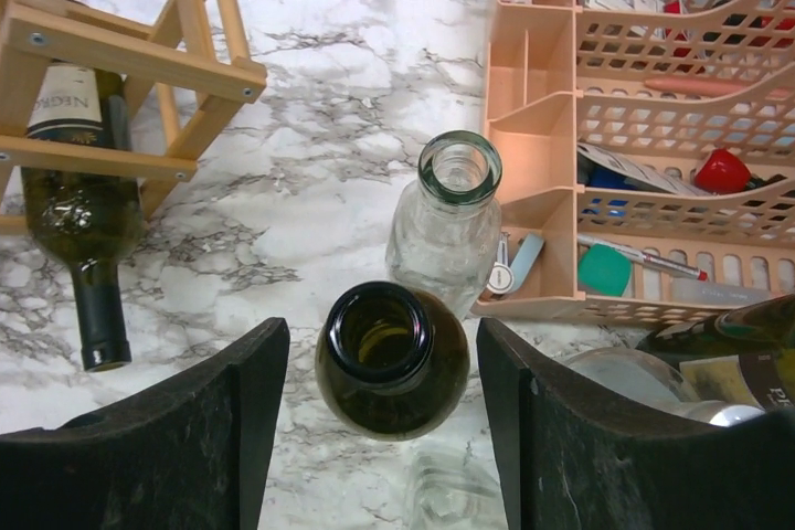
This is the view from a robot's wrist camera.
can u tell if the wine rack at <19, 32> is left or right of gripper

Should be left.

can u tell if the wine bottle at <771, 356> is left or right of gripper

Should be right.

How far past the fingertips, in the pointing direction, is the wine bottle at <771, 356>, in m? Roughly is fine.

Approximately 0.04 m.

How far must you still advance to be level with the wine rack at <19, 32>, in m? Roughly is fine.

Approx. 0.14 m.

